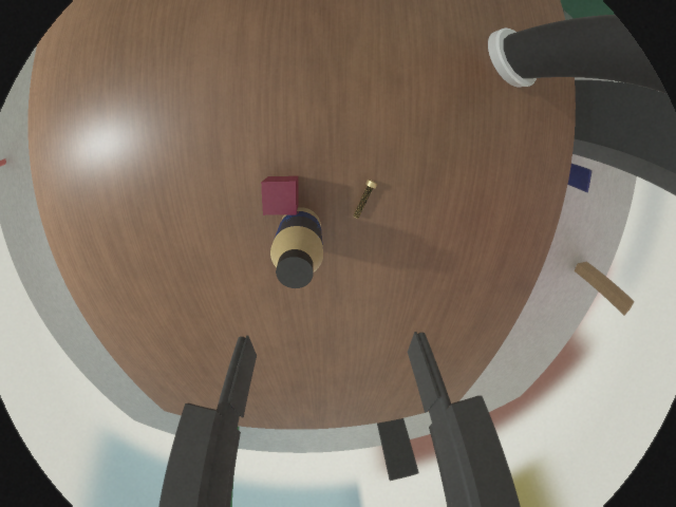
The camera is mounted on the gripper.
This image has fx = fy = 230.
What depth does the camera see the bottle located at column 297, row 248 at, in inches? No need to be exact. 7 in.
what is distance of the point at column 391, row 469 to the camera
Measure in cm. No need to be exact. Maybe 108 cm.
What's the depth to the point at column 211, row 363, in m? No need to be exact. 0.38 m or so.
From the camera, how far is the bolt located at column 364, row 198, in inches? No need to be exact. That's 10 in.
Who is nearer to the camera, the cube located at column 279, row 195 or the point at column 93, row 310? Going with the cube located at column 279, row 195.
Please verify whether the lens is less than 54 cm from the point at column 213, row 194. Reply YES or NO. YES
